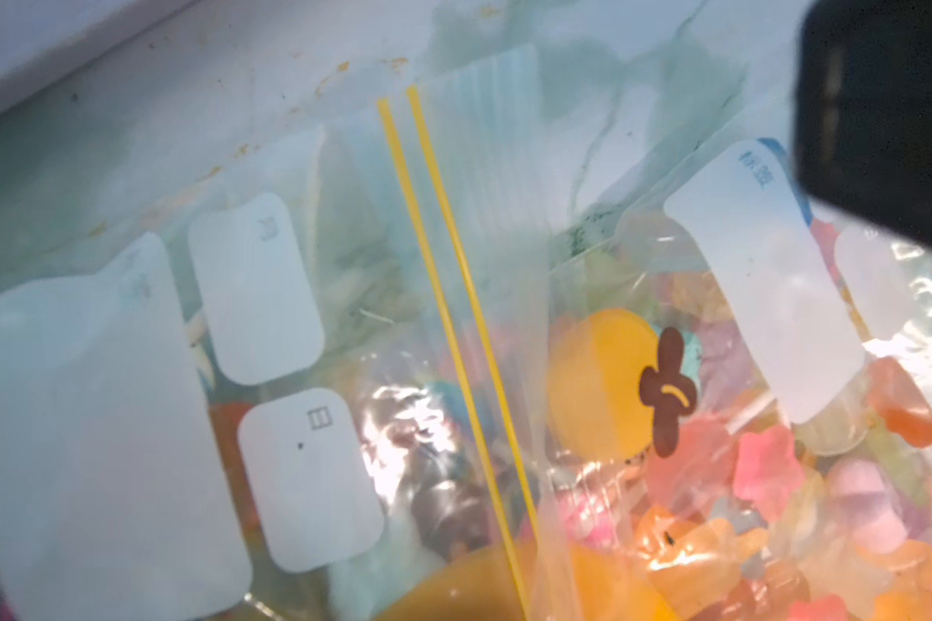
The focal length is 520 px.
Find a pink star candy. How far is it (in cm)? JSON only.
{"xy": [769, 471], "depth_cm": 12.3}
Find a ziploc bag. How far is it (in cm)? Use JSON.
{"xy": [135, 529], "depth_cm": 8.1}
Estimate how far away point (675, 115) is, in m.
0.13
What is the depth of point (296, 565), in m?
0.09
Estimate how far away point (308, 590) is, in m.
0.09
